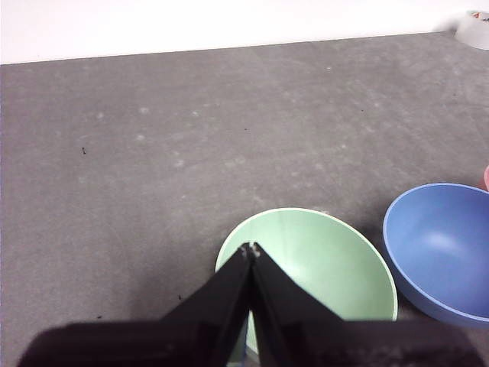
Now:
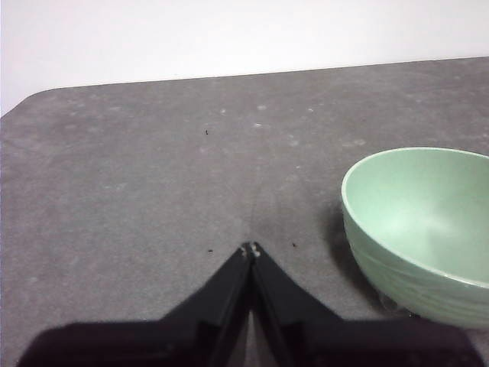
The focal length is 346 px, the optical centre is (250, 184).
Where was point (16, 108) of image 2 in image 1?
out of view
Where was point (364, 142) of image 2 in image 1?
[244, 159]
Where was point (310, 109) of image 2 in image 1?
[195, 113]
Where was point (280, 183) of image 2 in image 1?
[166, 220]
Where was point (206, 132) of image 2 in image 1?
[83, 151]
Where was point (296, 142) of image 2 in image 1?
[182, 162]
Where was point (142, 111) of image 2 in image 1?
[1, 117]
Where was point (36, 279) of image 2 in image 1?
out of view
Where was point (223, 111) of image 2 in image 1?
[101, 116]
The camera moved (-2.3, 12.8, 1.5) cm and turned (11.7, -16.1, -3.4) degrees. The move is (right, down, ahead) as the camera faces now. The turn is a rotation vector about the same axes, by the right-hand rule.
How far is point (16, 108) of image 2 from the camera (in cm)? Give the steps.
Match in image 1: out of view, so can't triangulate
Depth by eye ≈ 65.9 cm
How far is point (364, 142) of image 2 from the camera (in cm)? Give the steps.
Match in image 1: (244, 159)
Lens distortion: small
Without the rotation = (244, 159) rotated by (-11.7, 16.1, 3.4) degrees = (343, 233)
Parallax in y = 233 - 142 = 91 px
Pixels from centre = 233 - 184 = 49 px
Depth = (focal length × move down - pixels from centre × move ahead) / parallax = (346 × 12.8 - 49 × 1.5) / 91 = (4428.8 - 73.5) / 91 = 4355.3 / 91 = 47.9 cm
